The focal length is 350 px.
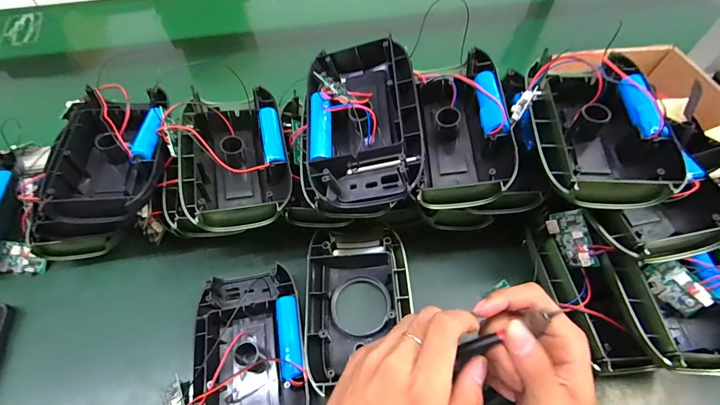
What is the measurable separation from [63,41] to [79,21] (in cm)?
8.2

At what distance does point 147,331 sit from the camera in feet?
1.159

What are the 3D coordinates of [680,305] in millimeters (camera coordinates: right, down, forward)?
(269, 87, 293)

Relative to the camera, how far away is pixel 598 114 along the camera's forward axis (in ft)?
0.965

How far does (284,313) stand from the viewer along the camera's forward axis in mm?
314

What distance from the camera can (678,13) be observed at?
104.4cm

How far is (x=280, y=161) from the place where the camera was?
0.329 m

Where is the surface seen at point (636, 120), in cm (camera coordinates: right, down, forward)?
(22.6, -6.7, 28.5)

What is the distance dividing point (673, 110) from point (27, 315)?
0.722 m

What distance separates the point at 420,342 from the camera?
234mm

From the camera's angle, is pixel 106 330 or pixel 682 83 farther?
pixel 682 83

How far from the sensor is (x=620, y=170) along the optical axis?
294mm

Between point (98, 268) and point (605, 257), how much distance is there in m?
0.514

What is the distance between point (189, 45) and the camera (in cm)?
90.5

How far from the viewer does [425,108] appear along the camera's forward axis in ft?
1.174

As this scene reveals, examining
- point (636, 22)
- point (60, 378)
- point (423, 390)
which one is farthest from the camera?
point (636, 22)

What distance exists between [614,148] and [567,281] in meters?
0.125

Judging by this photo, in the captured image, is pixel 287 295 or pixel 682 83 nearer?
pixel 287 295

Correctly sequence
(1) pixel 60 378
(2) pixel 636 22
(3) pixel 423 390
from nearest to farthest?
(3) pixel 423 390
(1) pixel 60 378
(2) pixel 636 22

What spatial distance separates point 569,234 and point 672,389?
6.25 inches

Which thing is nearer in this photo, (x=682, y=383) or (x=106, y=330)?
(x=682, y=383)

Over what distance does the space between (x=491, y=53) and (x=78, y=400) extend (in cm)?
112.2

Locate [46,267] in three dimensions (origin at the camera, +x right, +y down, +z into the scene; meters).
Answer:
(-0.342, 0.070, 0.381)
